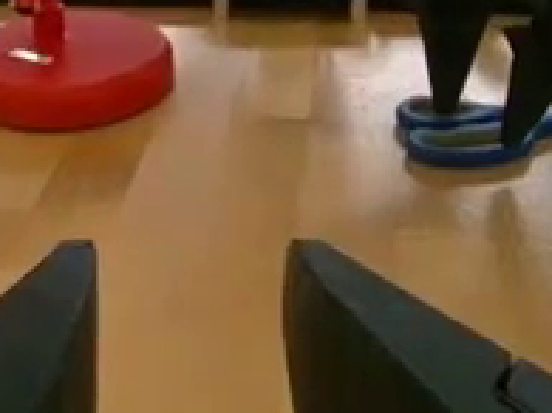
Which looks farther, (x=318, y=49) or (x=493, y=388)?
(x=318, y=49)

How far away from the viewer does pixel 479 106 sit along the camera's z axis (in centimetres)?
59.1

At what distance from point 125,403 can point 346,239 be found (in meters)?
0.157

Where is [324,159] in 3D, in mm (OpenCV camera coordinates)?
(26, -28, 552)

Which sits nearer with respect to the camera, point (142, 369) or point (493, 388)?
point (493, 388)

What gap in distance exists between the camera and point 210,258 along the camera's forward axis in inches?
18.28

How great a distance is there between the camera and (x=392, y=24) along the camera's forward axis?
2.412 ft

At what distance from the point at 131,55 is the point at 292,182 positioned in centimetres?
16.3

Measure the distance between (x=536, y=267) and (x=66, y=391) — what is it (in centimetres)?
41.2

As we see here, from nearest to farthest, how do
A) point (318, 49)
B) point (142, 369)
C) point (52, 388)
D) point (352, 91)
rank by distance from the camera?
point (52, 388)
point (142, 369)
point (352, 91)
point (318, 49)

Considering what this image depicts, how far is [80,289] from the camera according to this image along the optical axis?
0.092 meters

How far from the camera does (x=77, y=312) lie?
8.6 cm

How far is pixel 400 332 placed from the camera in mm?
87

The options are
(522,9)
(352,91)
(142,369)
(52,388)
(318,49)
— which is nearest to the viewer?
(52,388)

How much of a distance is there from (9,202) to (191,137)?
0.126 metres

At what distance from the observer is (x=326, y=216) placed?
50.1cm

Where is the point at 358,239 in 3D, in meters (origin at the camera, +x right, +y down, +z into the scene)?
(0.039, 0.016, 0.484)

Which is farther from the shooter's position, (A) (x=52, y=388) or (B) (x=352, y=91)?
(B) (x=352, y=91)

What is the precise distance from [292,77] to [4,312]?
1.891ft

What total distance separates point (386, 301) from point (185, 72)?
1.896ft

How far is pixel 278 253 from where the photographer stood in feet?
1.547

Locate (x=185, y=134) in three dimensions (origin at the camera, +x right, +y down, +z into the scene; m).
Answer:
(-0.058, -0.045, 0.576)

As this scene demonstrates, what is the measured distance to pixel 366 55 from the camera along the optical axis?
0.685 meters
